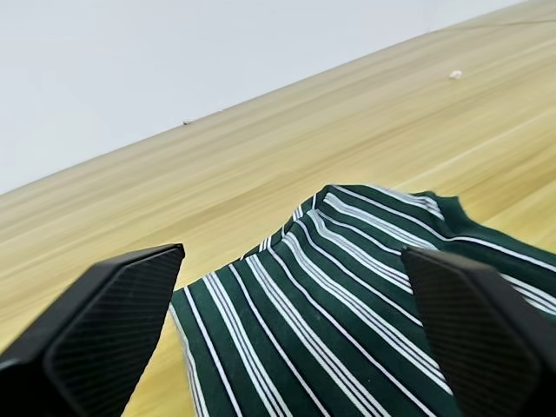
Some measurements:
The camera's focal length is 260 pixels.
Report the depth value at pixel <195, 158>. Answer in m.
~0.455 metres
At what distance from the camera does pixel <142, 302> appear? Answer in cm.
~7.2 centimetres
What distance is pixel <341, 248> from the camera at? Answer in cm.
~21.1 centimetres
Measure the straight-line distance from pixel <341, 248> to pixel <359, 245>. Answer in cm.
~1.4 centimetres
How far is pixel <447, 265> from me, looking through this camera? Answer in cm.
~7.0 centimetres
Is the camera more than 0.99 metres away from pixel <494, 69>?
no
